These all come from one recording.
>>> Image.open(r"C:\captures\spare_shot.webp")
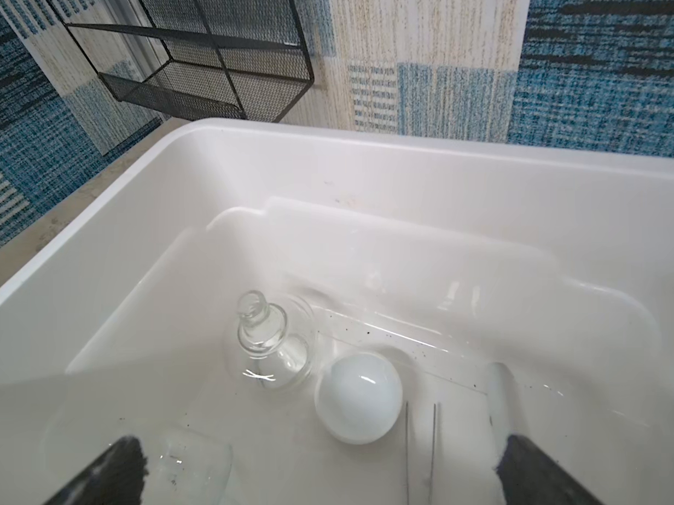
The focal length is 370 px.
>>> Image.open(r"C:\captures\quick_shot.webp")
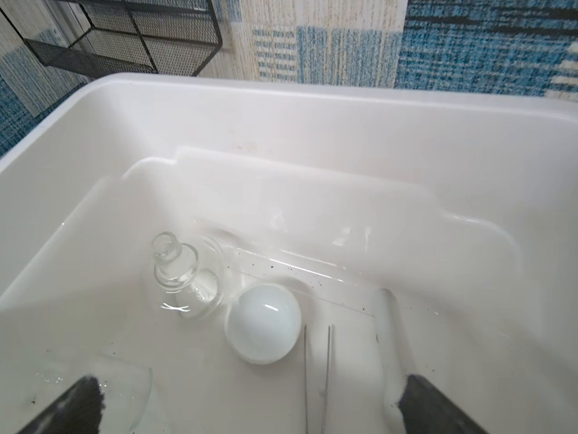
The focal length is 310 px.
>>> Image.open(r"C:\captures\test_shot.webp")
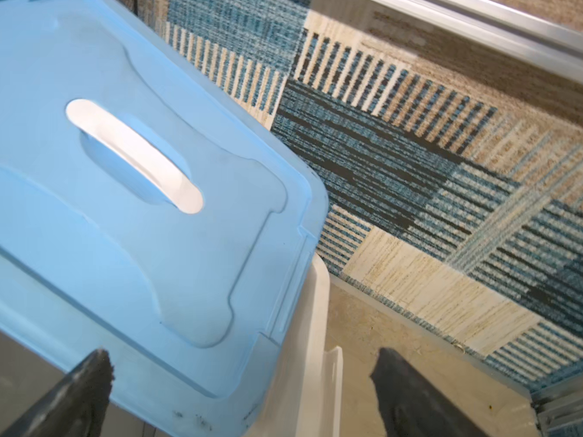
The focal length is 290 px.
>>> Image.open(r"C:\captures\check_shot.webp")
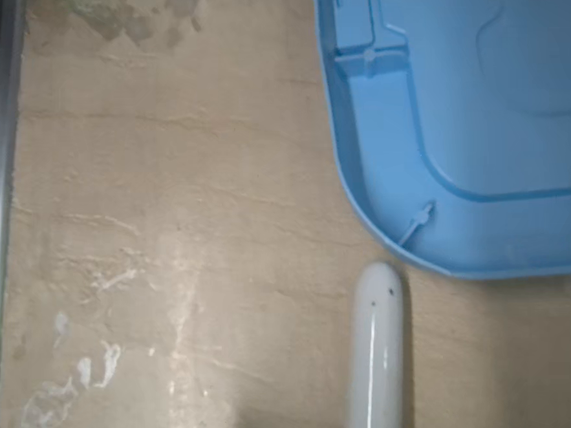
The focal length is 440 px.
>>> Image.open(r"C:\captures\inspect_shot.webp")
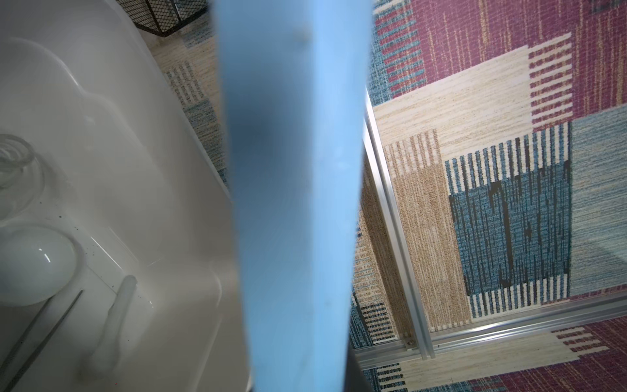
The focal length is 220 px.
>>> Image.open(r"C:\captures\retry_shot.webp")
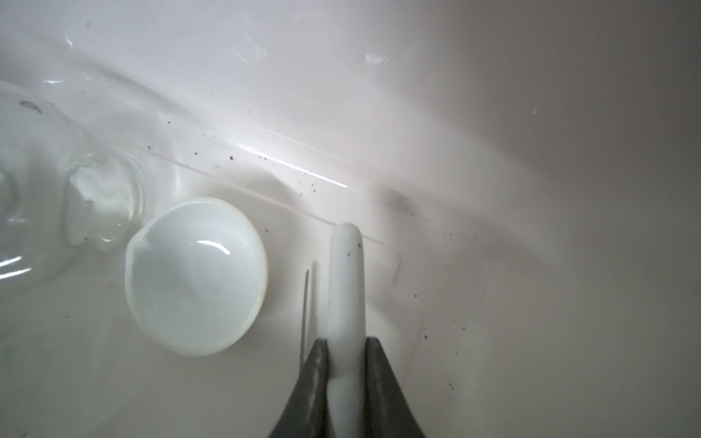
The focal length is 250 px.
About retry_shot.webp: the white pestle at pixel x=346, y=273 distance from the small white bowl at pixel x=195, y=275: 9.1 cm.
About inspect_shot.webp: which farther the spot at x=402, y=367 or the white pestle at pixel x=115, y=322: The spot at x=402, y=367.
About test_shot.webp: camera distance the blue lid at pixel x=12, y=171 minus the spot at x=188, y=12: -26.2 cm.
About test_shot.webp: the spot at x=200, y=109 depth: 25.8 cm.
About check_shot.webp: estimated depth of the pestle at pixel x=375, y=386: 10.4 cm.
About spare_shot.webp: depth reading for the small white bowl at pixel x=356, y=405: 28.8 cm.
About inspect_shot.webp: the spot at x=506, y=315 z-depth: 53.7 cm.
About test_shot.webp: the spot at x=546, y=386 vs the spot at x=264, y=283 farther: The spot at x=546, y=386.
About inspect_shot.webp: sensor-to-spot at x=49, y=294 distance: 21.3 cm.
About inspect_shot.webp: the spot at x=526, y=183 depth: 43.7 cm.
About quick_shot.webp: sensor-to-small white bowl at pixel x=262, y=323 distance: 28.0 cm.
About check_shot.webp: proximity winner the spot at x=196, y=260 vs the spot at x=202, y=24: The spot at x=196, y=260.
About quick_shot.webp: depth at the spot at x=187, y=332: 28.4 cm.
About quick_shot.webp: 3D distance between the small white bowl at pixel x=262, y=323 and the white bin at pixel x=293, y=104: 17.5 cm.
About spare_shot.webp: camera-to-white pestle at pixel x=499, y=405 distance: 27.3 cm.
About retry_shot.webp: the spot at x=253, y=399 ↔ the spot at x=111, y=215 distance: 12.0 cm.
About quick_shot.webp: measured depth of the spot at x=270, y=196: 28.8 cm.
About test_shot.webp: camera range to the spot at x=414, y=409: 8.3 cm.
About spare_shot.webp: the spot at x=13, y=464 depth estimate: 18.9 cm.
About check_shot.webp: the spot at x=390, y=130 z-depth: 13.2 cm.
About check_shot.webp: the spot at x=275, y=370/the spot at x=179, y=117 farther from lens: The spot at x=179, y=117.
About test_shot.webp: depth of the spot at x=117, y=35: 23.4 cm.
